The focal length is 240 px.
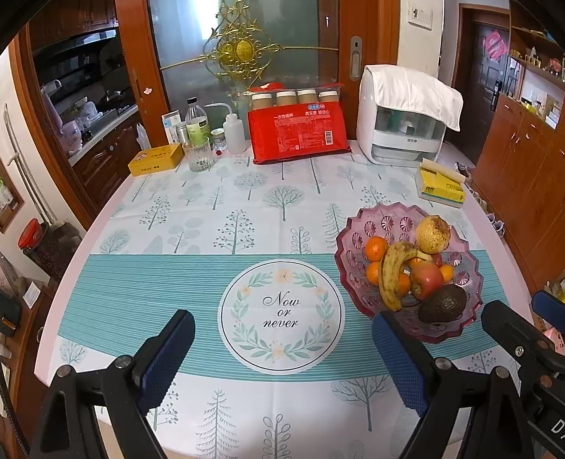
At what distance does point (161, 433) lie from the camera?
0.705ft

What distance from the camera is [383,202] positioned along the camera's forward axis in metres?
0.538

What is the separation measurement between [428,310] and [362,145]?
1.775 feet

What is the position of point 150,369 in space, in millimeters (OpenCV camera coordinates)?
(-47, 49, 64)

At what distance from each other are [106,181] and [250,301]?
1.581 metres

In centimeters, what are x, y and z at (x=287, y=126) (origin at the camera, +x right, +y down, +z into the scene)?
(1.3, -28.3, 61.1)

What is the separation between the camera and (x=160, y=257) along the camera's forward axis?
448mm

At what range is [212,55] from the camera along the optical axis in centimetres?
60.4

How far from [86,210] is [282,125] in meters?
1.281

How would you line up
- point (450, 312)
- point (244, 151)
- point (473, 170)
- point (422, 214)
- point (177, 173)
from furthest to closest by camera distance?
1. point (473, 170)
2. point (244, 151)
3. point (177, 173)
4. point (422, 214)
5. point (450, 312)

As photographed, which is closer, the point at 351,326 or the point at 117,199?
the point at 351,326

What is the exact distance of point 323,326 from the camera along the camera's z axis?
340 mm

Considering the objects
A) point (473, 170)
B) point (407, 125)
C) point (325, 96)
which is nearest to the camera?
point (407, 125)

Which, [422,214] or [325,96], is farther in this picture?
[325,96]

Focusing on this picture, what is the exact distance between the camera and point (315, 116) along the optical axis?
24.20 inches

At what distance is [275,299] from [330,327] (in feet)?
0.330

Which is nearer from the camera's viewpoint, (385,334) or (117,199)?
(385,334)

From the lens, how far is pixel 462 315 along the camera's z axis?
27.2 cm

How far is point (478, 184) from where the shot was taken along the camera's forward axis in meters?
1.718

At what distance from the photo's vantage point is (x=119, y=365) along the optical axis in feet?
0.199

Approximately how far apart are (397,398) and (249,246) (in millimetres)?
377

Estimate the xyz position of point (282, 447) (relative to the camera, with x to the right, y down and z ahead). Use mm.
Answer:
(1, 285, 213)

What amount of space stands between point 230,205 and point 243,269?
0.186 metres
